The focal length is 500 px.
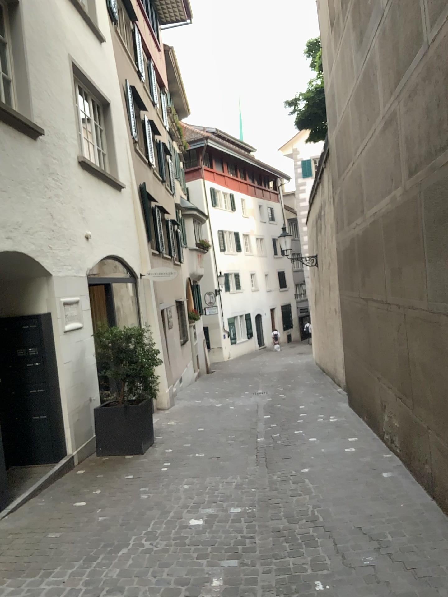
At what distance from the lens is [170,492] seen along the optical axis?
462cm

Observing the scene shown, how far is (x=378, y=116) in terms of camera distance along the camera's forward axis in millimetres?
4418

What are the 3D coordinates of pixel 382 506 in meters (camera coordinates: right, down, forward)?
(1.18, 1.57, 3.77)

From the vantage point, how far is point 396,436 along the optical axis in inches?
184

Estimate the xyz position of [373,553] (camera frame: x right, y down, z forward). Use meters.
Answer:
(0.92, 1.59, 3.11)

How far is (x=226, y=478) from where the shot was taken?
16.0 ft

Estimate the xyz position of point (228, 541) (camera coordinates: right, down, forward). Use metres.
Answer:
(0.03, 1.71, 3.50)

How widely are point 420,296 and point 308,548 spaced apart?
188 centimetres

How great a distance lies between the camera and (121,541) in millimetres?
3621

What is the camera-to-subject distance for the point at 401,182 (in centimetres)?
379

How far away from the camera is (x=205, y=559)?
325 centimetres

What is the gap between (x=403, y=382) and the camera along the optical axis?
14.1 ft

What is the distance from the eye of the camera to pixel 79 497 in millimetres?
4680

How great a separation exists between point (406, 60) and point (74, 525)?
14.2ft
